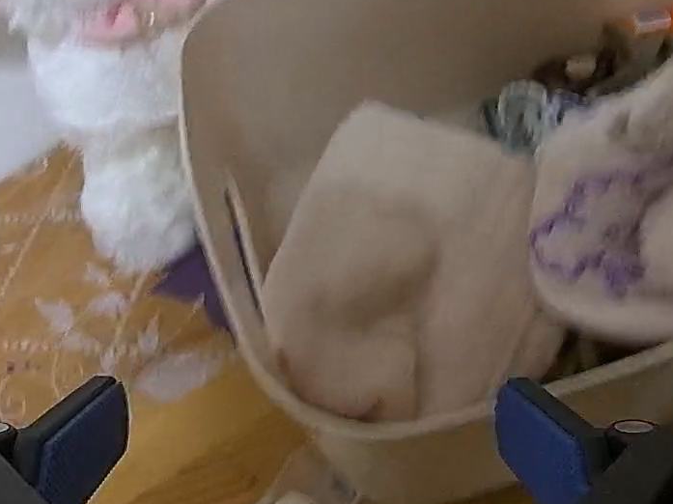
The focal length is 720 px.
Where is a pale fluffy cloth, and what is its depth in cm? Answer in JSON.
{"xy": [399, 306], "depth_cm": 22.9}
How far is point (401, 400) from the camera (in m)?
0.22
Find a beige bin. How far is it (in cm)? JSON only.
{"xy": [425, 22], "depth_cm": 31.9}
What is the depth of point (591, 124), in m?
0.19
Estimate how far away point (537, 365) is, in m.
0.21
